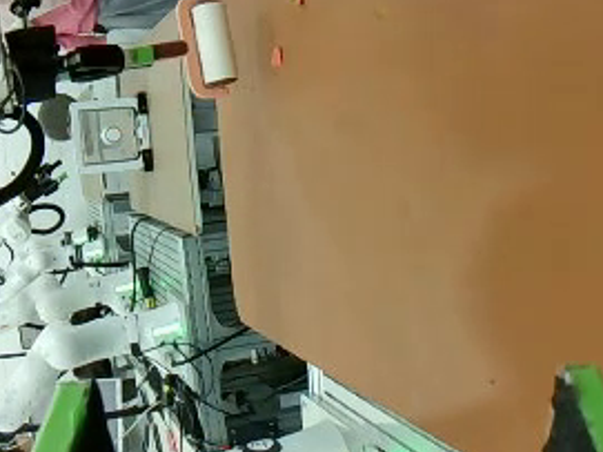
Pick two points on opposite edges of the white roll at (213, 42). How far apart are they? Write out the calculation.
Actual span ≈ 10.6 cm
Opposite edges: (207, 1), (220, 82)
Span in pixels = sqrt((220 - 207)^2 + (82 - 1)^2) = 82 px
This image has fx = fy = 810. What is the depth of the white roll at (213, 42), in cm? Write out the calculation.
Distance = focal length * actual span / span in pixels = 810 * 10.6 / 82 = 104.7 cm
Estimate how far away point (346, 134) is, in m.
0.80
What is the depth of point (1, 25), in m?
0.90
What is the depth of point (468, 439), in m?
0.64
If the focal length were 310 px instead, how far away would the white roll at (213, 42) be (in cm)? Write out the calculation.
Distance = focal length * actual span / span in pixels = 310 * 10.6 / 82 = 40.1 cm
